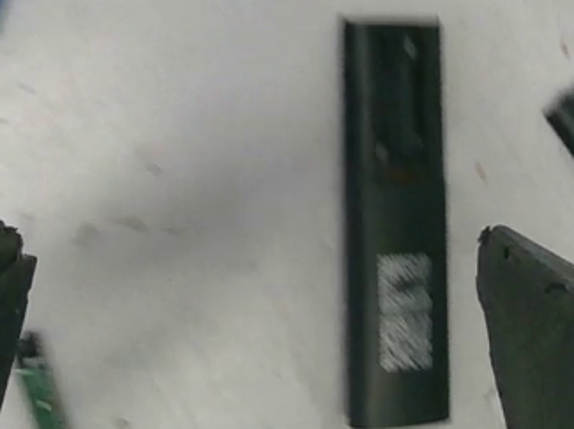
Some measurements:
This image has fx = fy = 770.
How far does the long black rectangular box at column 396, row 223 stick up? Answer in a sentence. It's 16 mm tall.
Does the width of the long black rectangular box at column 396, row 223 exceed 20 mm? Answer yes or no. Yes
